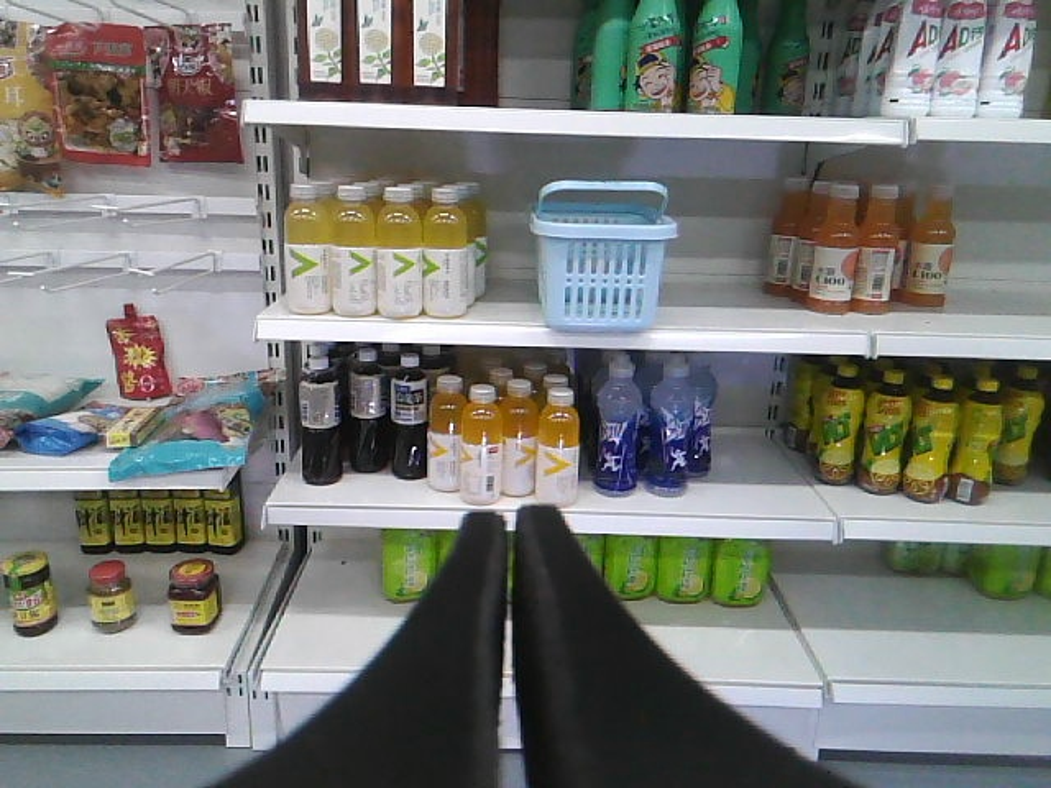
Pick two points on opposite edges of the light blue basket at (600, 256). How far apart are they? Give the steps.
Physical size ≈ 16.6 cm
Opposite edges: (539, 256), (662, 256)
Size in the image = 662 - 539 = 123 px
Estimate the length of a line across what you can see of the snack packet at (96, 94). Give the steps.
Physical size ≈ 13.8 cm
Opposite edges: (55, 96), (144, 92)
Size in the image = √((144 - 55)² + (96 - 92)²) = 89 px
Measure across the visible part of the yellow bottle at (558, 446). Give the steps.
Physical size ≈ 6.2 cm
Opposite edges: (537, 446), (578, 446)
Size in the image = 578 - 537 = 41 px
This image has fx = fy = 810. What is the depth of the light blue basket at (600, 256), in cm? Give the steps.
Distance from the camera = focal length · physical size / size in the image = 810 · 16.6 / 123 = 109.3 cm
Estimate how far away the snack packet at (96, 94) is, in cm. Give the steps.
Distance from the camera = focal length · physical size / size in the image = 810 · 13.8 / 89 = 125.6 cm
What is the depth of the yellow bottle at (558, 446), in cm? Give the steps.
Distance from the camera = focal length · physical size / size in the image = 810 · 6.2 / 41 = 122.5 cm
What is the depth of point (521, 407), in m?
1.252
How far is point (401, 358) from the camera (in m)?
1.307
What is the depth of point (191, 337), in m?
1.518
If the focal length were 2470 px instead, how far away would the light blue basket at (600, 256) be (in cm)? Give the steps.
Distance from the camera = focal length · physical size / size in the image = 2470 · 16.6 / 123 = 333.3 cm
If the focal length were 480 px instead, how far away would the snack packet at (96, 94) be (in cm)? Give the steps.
Distance from the camera = focal length · physical size / size in the image = 480 · 13.8 / 89 = 74.4 cm
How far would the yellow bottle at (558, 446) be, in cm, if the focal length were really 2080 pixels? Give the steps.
Distance from the camera = focal length · physical size / size in the image = 2080 · 6.2 / 41 = 314.5 cm
